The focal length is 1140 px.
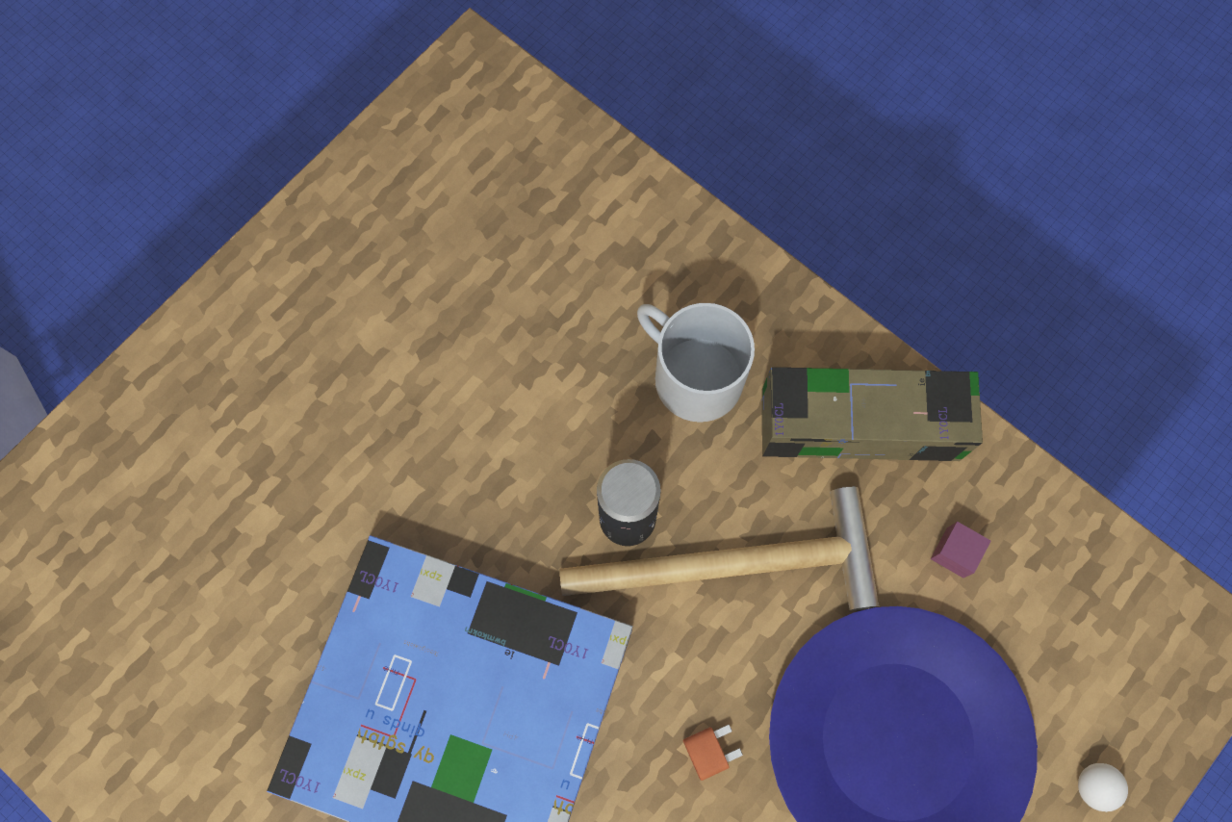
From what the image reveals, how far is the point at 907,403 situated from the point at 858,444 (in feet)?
0.185

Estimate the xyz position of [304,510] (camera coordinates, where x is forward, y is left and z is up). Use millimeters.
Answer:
(1073, 293, -94)

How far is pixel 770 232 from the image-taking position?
2.051 meters

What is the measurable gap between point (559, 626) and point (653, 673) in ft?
0.331

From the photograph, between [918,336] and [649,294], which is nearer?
[649,294]

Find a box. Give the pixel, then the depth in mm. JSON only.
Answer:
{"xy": [449, 699], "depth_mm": 984}

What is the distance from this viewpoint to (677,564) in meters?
1.033

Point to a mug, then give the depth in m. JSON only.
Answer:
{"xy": [700, 359], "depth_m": 1.109}

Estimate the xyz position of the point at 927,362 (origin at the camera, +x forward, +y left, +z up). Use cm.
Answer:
(111.1, -30.3, 4.7)

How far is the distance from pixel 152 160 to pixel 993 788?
1797 millimetres

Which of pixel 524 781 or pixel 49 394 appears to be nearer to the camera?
pixel 524 781

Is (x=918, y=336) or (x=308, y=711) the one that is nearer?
(x=308, y=711)

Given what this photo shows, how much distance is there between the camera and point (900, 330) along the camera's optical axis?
200.0 cm

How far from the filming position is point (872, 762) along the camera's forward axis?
39.61 inches

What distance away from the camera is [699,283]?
1.134 meters

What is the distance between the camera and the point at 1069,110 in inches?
83.33

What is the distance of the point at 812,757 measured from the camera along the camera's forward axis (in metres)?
1.004

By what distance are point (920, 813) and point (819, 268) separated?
3.956 ft

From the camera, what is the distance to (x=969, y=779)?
3.286ft
